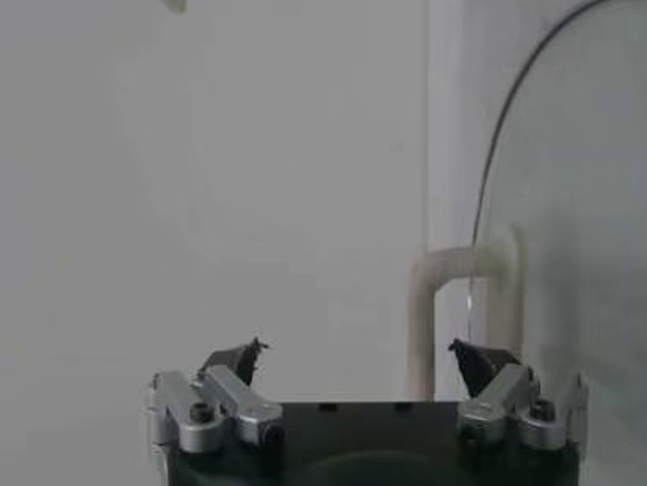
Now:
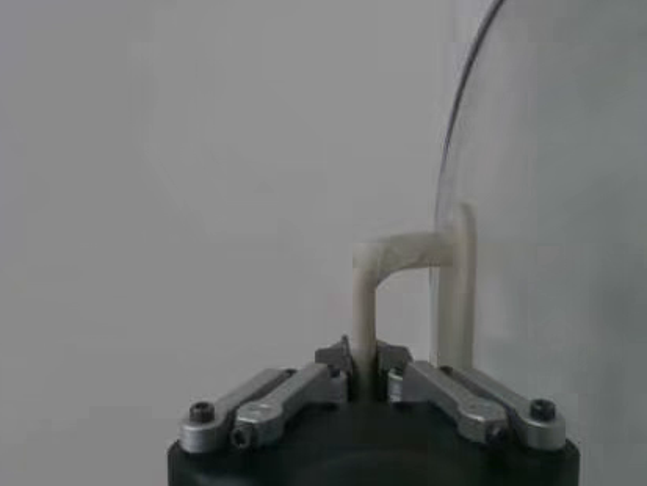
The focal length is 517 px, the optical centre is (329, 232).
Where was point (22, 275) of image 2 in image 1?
out of view
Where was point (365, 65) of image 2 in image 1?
[319, 124]
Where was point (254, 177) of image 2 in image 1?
[213, 230]
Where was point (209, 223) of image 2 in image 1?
[169, 274]
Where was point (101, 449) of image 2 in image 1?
out of view
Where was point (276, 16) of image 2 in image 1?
[235, 79]
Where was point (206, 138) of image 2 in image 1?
[167, 193]
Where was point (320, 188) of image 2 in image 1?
[276, 241]
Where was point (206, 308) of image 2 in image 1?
[164, 356]
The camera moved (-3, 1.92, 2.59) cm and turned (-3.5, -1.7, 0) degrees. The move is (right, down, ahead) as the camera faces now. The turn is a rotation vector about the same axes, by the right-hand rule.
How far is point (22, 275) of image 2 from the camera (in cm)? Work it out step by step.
In image 1: out of view, so can't triangulate
Estimated depth ≈ 51.4 cm
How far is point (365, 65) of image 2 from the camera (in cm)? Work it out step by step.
In image 1: (319, 124)
Lens distortion: small
Corrected for the turn = (319, 124) rotated by (3.5, 1.7, 0) degrees = (334, 91)
Parallax in x = 334 - 365 = -31 px
Pixels from centre = 334 - 329 = 5 px
Depth = (focal length × move right - pixels from centre × move ahead) / parallax = (517 × (-3) - 5 × 2.59) / (-31) = (-1551 - 12.95) / (-31) = -1563.95 / (-31) = 50.5 cm
